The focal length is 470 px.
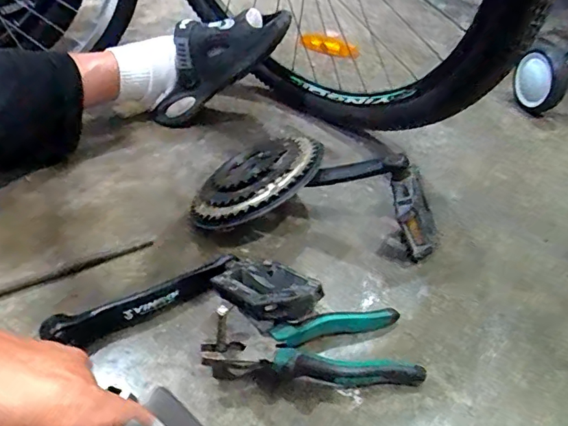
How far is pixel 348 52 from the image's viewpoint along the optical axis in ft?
2.18

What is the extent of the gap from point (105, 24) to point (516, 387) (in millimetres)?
720

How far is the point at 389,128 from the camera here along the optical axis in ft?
2.37

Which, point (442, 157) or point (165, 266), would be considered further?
point (442, 157)

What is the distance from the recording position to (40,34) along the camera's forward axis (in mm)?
725

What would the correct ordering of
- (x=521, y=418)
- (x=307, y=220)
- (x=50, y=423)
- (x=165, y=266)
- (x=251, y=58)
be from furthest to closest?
(x=251, y=58), (x=307, y=220), (x=165, y=266), (x=521, y=418), (x=50, y=423)

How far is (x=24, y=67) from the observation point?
601mm

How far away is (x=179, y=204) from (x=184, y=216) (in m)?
0.03

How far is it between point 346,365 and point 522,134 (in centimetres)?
58.5

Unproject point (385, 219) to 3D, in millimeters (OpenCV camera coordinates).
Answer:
(129, 8, 601)

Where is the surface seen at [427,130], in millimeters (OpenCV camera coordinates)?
(236, -136, 777)

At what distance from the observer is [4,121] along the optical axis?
1.930 feet

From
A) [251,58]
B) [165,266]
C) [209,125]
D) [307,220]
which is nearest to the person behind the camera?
[165,266]

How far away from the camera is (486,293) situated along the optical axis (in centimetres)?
50.7

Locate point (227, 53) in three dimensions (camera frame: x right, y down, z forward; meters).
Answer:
(-0.081, -0.228, 0.677)

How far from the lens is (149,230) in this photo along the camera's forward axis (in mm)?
564

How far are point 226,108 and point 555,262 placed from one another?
0.54 m

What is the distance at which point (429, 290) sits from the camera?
19.98 inches

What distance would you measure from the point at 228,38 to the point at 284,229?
0.30 m

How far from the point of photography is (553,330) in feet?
1.55

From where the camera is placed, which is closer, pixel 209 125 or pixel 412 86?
pixel 412 86

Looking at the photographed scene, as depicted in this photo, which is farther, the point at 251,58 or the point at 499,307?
the point at 251,58

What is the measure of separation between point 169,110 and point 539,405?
0.60 meters
